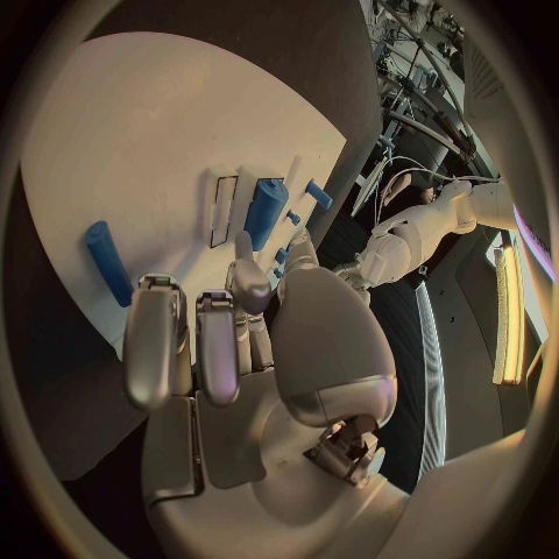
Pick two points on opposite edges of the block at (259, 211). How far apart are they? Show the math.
True size ≈ 3.0 cm
Endpoints: (248, 208), (279, 218)
Size in the image = sqrt((279 - 248)^2 + (218 - 208)^2) = 33 px
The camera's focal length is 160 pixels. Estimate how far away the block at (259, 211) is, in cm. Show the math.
Depth = focal length * true size / size in the image = 160 * 3.0 / 33 = 14.5 cm
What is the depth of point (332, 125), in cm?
18.0
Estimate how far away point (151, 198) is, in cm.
7.4
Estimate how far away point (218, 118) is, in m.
0.077
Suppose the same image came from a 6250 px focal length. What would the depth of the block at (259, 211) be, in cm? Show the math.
Depth = focal length * true size / size in the image = 6250 * 3.0 / 33 = 568.2 cm
